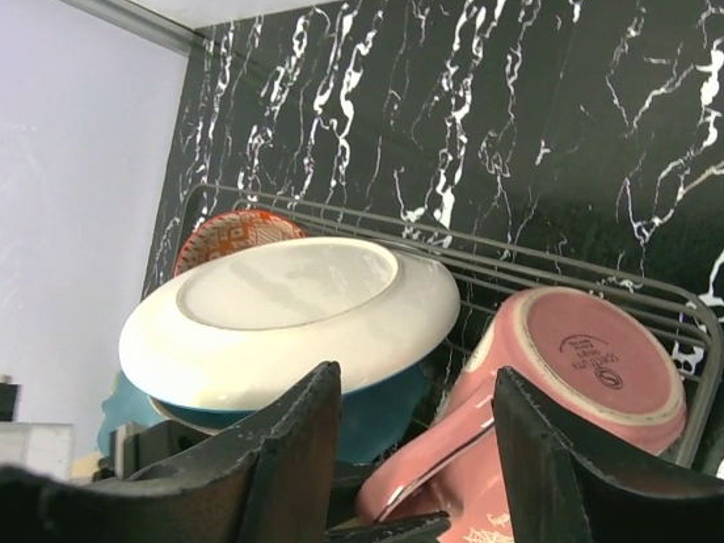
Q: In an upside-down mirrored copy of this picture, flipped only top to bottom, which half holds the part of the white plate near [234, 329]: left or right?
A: left
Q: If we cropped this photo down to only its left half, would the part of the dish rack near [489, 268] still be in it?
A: no
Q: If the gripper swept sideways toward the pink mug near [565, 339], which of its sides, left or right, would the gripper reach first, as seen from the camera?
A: left
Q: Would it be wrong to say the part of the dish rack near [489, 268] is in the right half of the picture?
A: no
